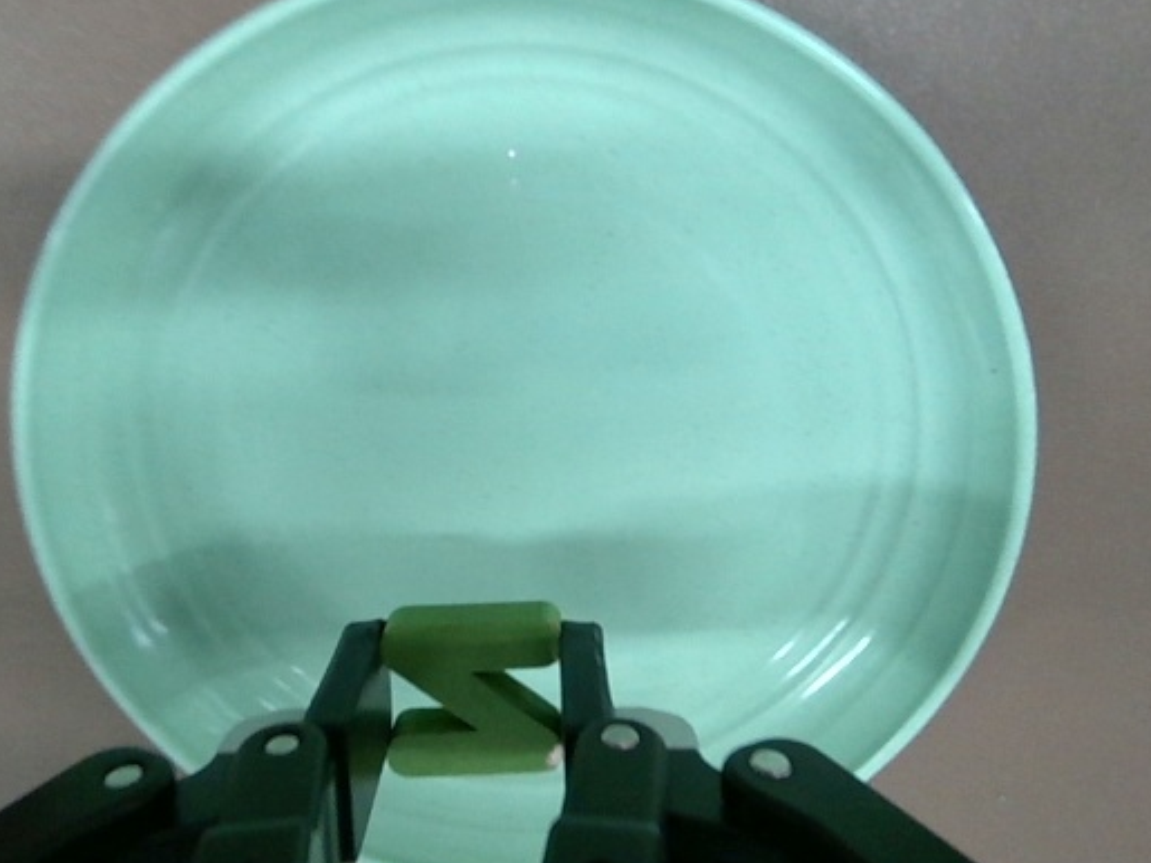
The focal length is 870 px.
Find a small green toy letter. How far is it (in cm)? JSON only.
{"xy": [457, 651], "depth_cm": 15.2}
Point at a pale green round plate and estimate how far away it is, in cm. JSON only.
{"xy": [506, 273], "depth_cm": 17.9}
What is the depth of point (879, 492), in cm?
18.3
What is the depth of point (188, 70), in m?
0.147
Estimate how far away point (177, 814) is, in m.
0.109
